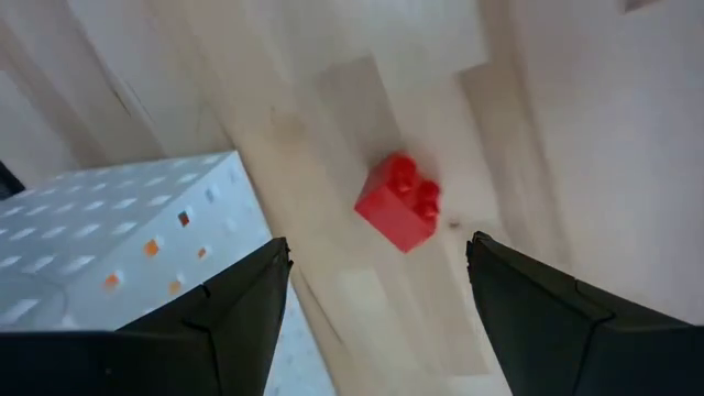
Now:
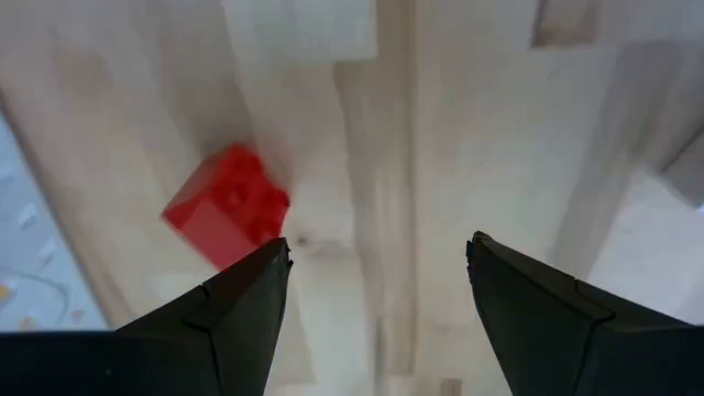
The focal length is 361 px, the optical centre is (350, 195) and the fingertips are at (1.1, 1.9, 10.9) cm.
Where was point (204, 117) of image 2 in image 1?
[367, 139]
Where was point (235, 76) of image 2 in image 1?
[386, 103]
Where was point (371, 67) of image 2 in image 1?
[486, 69]
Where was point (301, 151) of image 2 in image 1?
[443, 149]
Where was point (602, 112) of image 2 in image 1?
out of view
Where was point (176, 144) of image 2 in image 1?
[350, 163]
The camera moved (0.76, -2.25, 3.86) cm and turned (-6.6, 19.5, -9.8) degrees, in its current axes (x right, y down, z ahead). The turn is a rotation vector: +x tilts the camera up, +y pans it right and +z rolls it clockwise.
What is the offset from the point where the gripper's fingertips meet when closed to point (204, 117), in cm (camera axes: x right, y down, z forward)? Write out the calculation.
In image 1: (367, 139)
Lens distortion: small
Corrected for the turn = (367, 139) rotated by (6.6, -19.5, 9.8) degrees = (254, 85)
Parallax in x = 254 - 204 = 50 px
Pixels from centre = 254 - 350 = -96 px
Depth = (focal length · move right - pixels from centre · move ahead) / parallax = (361 · 0.76 - (-96) · 3.86) / 50 = (274.36 - (-370.56)) / 50 = 644.92 / 50 = 12.9 cm
Right of the camera = (x - centre x) · depth / focal length = (204 - 350) · 12.9 / 361 = -5.2 cm
Down from the camera = (y - centre y) · depth / focal length = (117 - 195) · 12.9 / 361 = -2.8 cm
From the fingertips = (right, down, depth) - fingertips = (-5.2, -2.8, 12.9) - (1.1, 1.9, 10.9) = (-6.3, -4.7, 2.0) cm
Between the fingers? no
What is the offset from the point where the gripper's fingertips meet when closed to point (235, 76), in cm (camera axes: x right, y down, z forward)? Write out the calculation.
In image 1: (386, 103)
Lens distortion: small
Corrected for the turn = (386, 103) rotated by (6.6, -19.5, 9.8) degrees = (281, 52)
Parallax in x = 281 - 235 = 46 px
Pixels from centre = 281 - 350 = -69 px
Depth = (focal length · move right - pixels from centre · move ahead) / parallax = (361 · 0.76 - (-69) · 3.86) / 46 = (274.36 - (-266.34)) / 46 = 540.7 / 46 = 11.8 cm
Right of the camera = (x - centre x) · depth / focal length = (235 - 350) · 11.8 / 361 = -3.8 cm
Down from the camera = (y - centre y) · depth / focal length = (76 - 195) · 11.8 / 361 = -3.9 cm
From the fingertips = (right, down, depth) - fingertips = (-3.8, -3.9, 11.8) - (1.1, 1.9, 10.9) = (-4.9, -5.8, 0.9) cm
Between the fingers? no
